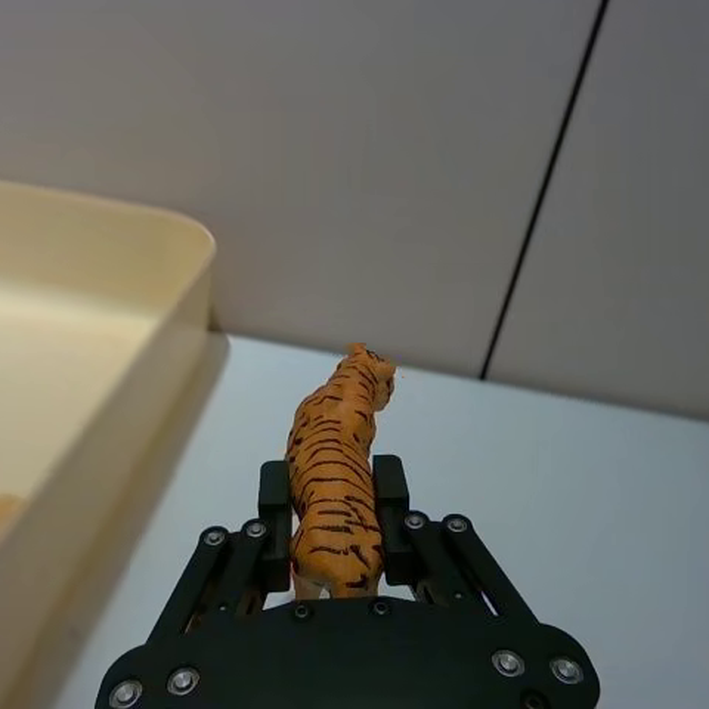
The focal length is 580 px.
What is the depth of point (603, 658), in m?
0.24
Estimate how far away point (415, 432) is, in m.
0.34
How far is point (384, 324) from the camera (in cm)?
37.9
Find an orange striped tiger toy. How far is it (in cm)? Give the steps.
Location: (337, 445)
Endpoints: (289, 468), (371, 474)
Apparent size = sqrt((371 - 289)^2 + (474 - 468)^2) = 82 px
Physical size ≈ 2.3 cm
Depth = focal length * physical size / apparent size = 580 * 2.3 / 82 = 16.3 cm
